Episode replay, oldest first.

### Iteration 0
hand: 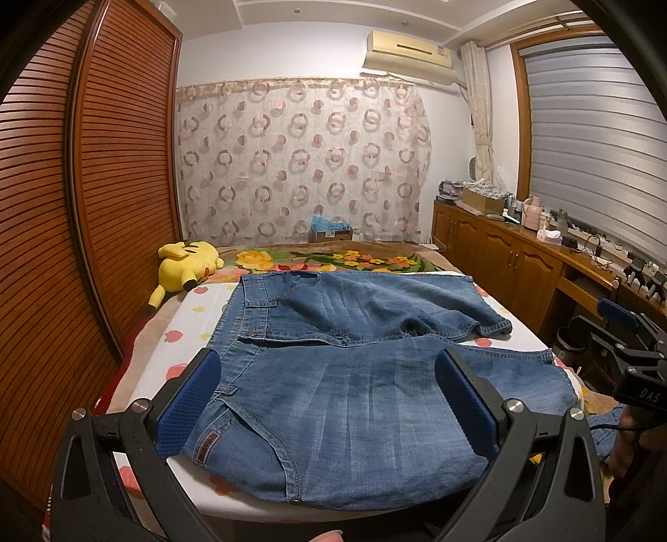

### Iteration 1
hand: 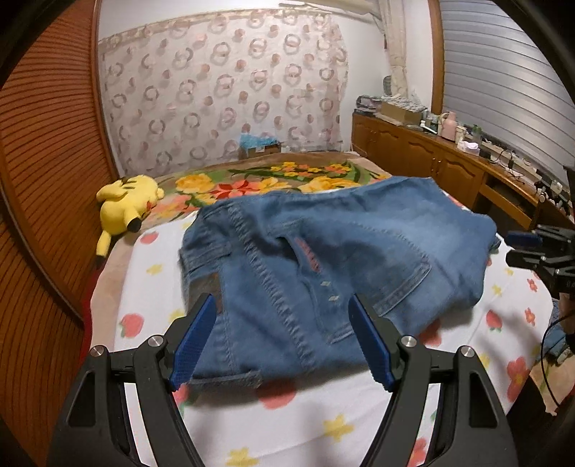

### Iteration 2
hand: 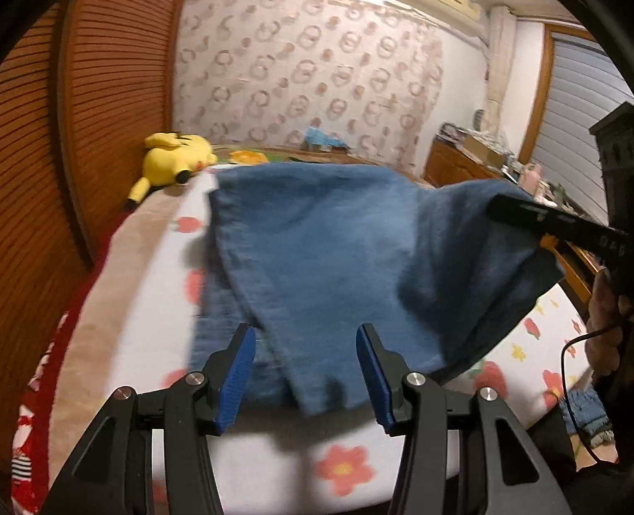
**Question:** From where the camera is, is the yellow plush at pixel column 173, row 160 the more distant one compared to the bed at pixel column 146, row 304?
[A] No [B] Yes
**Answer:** [B] Yes

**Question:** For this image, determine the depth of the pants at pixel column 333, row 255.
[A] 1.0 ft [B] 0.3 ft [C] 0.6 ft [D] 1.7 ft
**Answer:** [C] 0.6 ft

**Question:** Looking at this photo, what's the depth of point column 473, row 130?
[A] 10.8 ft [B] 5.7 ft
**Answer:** [B] 5.7 ft

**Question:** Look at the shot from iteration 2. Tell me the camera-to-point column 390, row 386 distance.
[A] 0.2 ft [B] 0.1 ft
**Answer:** [A] 0.2 ft

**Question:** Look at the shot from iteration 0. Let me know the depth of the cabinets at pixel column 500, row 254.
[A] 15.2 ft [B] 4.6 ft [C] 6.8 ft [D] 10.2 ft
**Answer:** [B] 4.6 ft

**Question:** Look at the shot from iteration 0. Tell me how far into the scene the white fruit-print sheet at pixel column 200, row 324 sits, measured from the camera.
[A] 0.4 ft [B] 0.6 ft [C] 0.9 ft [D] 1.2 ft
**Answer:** [D] 1.2 ft

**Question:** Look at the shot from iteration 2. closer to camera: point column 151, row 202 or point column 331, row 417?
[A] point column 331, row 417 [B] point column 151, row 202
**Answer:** [A] point column 331, row 417

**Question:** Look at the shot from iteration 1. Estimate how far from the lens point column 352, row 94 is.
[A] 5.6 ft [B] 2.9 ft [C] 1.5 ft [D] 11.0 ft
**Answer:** [A] 5.6 ft

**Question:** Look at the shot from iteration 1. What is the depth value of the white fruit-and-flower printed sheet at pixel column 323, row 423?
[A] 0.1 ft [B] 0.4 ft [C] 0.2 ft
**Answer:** [B] 0.4 ft

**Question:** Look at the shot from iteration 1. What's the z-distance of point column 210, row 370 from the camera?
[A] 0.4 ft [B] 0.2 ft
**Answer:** [A] 0.4 ft

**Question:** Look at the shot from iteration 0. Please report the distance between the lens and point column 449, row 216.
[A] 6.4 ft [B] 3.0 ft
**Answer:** [A] 6.4 ft

